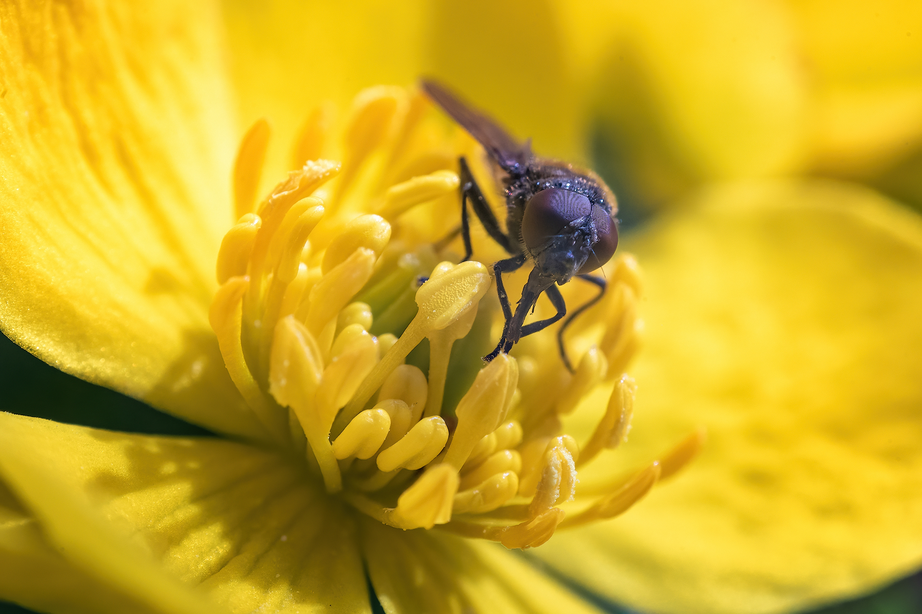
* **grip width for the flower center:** 1 cm.
